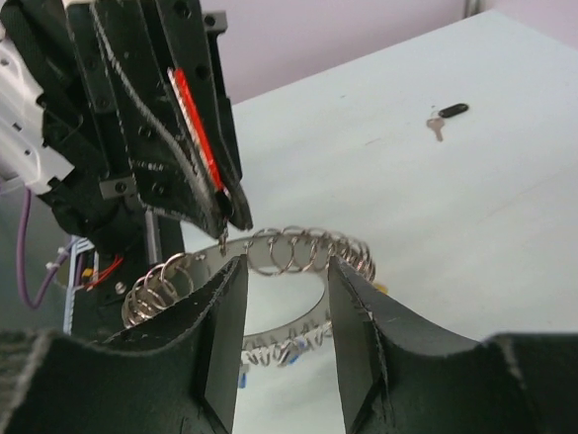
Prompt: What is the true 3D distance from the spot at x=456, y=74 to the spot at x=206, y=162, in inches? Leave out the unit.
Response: 24.9

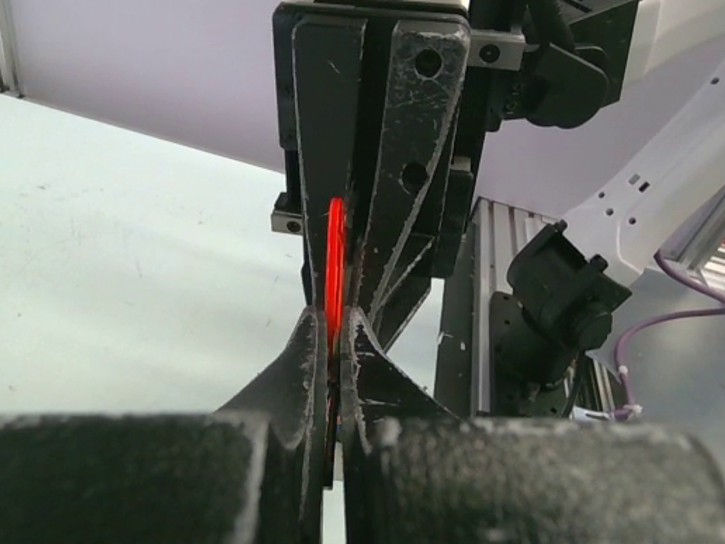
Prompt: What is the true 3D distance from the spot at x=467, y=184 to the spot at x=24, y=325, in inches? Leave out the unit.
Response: 16.7

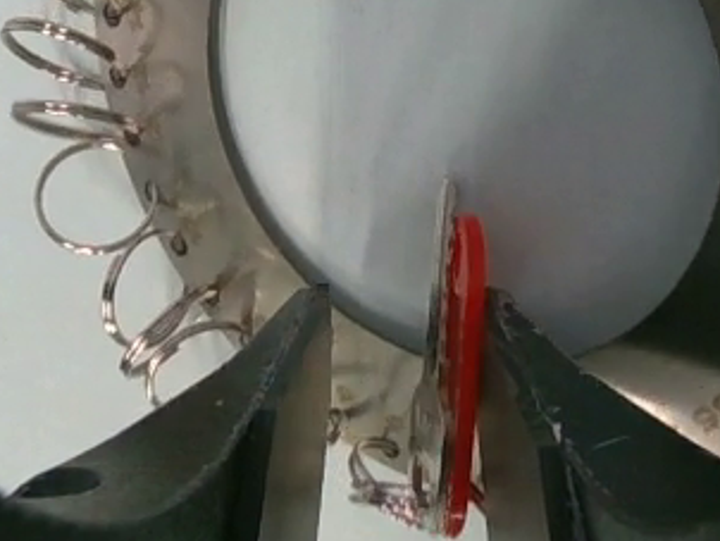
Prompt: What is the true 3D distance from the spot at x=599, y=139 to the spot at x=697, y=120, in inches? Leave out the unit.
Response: 0.6

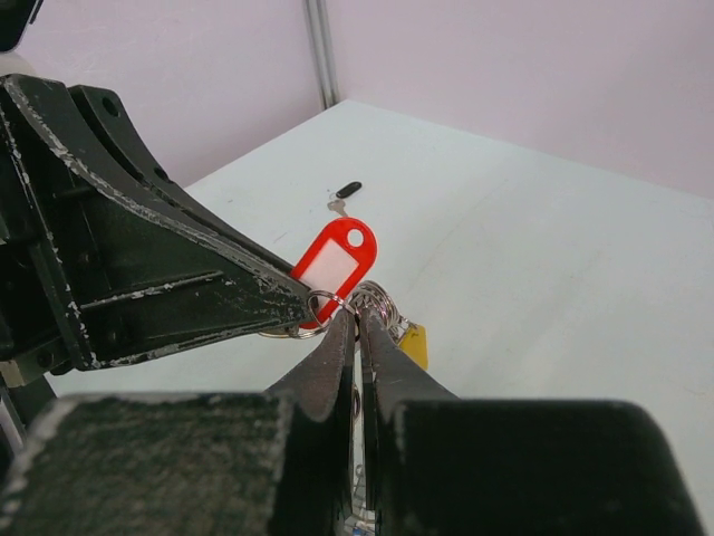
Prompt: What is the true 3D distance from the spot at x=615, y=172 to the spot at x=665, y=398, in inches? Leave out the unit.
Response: 14.4

